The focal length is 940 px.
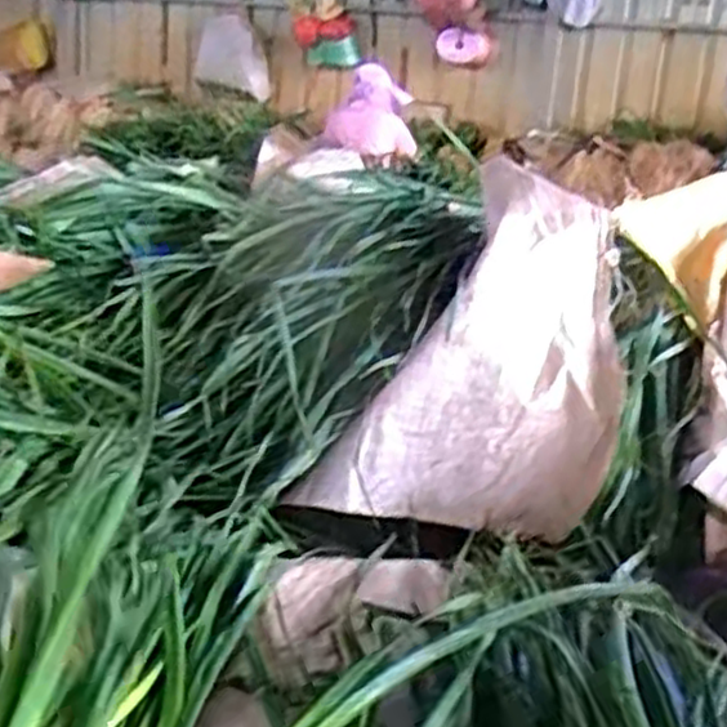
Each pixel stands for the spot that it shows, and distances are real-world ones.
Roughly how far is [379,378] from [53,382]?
1.207ft

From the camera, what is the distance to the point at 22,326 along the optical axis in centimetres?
107.0

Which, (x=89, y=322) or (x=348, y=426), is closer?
(x=348, y=426)

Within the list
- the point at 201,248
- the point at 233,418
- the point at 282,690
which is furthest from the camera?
the point at 201,248

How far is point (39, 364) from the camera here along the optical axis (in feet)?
3.493

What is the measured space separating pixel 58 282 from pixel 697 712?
0.891 meters

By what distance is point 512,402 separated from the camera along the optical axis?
100.5cm

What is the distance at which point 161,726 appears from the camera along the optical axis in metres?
0.585

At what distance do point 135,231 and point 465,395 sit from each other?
52.8 centimetres

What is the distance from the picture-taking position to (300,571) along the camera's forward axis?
770 millimetres

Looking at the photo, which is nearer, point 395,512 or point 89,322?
point 395,512

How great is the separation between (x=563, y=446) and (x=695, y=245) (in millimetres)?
377

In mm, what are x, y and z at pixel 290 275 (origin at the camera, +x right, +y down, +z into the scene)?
(-80, -97, 1048)

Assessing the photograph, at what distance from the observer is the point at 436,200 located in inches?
51.30

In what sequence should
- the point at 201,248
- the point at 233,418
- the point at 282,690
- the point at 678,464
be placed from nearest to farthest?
1. the point at 282,690
2. the point at 678,464
3. the point at 233,418
4. the point at 201,248

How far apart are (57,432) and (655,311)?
0.690m

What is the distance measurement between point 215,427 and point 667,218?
0.635 meters

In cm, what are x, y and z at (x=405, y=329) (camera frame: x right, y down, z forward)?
(4.8, -3.9, 106.3)

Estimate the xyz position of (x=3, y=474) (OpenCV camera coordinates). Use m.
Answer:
(-0.328, 0.101, 0.891)

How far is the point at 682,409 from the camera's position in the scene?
3.271 ft

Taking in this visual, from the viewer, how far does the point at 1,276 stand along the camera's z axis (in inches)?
39.32

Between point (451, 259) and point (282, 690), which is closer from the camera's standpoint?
point (282, 690)

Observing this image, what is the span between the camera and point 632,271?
1143 mm
